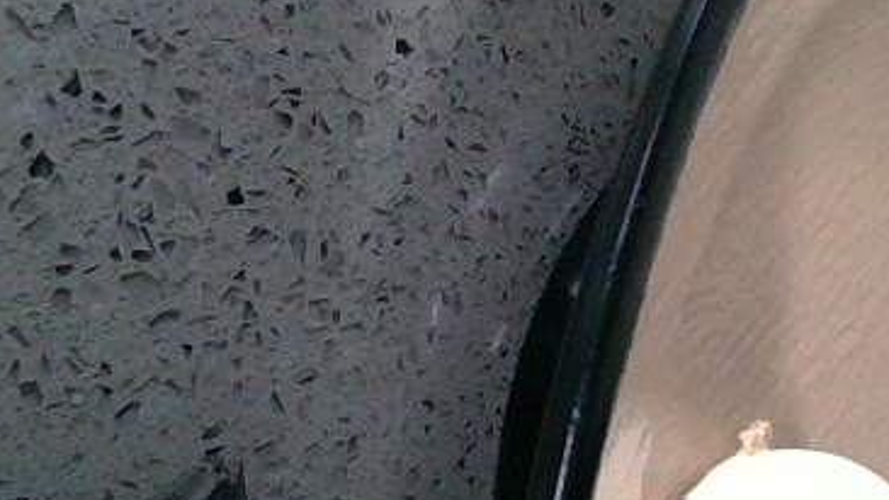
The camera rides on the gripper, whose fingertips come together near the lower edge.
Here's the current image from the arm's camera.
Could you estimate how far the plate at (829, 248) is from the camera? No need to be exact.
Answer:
18 cm
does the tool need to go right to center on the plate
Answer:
yep
